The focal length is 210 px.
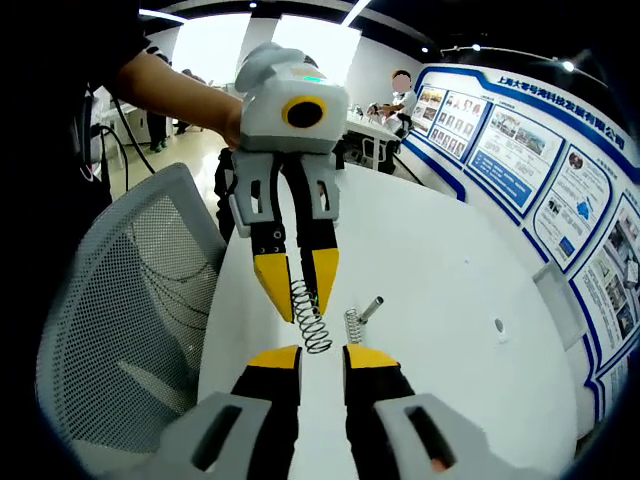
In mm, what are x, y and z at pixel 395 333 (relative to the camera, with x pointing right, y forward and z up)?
(111, 293, -133)

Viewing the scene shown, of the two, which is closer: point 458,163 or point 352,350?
point 352,350

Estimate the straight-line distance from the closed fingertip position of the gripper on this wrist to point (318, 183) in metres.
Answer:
0.117

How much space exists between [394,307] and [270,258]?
269 millimetres

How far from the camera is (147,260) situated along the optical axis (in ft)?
0.628

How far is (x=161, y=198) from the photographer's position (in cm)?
21.0

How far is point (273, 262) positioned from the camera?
131mm

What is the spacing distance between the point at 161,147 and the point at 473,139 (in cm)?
437.4

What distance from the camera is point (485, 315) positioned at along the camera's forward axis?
36.8cm

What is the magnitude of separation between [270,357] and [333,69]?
4.720 meters

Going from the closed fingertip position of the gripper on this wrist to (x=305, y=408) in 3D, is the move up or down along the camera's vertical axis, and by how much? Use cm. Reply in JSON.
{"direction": "down", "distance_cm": 12.2}

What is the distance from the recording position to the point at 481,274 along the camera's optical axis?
48.6cm

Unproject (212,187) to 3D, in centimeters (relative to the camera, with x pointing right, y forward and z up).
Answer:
(-105.4, 175.1, 56.6)

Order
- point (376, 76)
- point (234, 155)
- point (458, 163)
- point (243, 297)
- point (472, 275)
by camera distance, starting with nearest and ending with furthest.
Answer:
point (234, 155) → point (243, 297) → point (472, 275) → point (458, 163) → point (376, 76)

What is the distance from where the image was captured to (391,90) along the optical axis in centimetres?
340.6

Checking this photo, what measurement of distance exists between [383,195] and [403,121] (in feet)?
7.480

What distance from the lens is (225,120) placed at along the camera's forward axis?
18.1 centimetres

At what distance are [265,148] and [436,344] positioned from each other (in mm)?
365

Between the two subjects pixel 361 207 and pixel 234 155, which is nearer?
pixel 234 155

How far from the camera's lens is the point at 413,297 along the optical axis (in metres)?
0.357

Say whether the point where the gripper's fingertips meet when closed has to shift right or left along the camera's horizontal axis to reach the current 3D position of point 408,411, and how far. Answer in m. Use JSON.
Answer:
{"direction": "right", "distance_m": 0.020}

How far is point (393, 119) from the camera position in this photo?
2239 millimetres

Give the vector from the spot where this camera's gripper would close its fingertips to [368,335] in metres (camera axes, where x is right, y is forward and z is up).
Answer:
(0.060, 0.156, -0.066)

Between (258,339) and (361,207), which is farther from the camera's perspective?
(361,207)

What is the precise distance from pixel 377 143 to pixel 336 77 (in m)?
2.666

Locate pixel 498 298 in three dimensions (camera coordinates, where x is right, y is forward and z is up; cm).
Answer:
(49.2, 43.1, -14.5)

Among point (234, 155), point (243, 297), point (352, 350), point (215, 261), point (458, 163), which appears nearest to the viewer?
point (352, 350)
